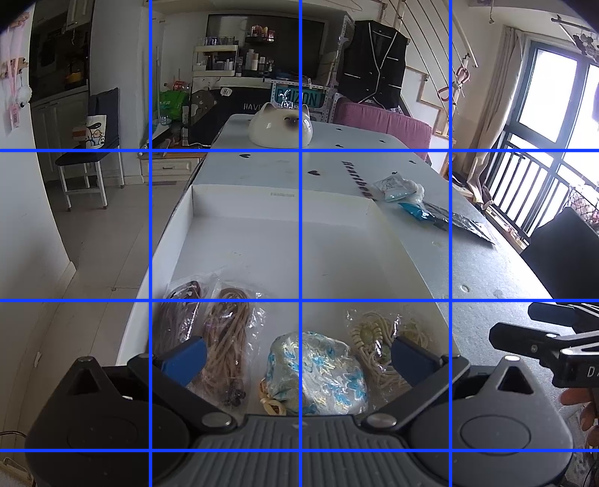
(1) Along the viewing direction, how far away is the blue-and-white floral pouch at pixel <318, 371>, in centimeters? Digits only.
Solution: 18.6
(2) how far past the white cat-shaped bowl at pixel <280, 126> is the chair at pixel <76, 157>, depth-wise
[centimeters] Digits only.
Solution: 64.8
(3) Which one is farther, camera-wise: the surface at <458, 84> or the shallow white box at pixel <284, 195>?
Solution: surface at <458, 84>
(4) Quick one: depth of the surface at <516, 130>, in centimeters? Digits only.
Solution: 189.9
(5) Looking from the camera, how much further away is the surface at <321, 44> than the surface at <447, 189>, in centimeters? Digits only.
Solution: 103.3
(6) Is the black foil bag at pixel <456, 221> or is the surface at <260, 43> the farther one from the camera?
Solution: surface at <260, 43>
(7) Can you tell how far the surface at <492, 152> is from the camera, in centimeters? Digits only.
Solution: 222.2
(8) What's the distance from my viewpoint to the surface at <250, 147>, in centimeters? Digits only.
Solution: 65.7
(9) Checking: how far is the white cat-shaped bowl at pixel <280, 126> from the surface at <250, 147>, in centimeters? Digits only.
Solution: 9.5
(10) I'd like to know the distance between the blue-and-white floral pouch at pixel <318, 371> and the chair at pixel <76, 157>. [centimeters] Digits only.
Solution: 201.2
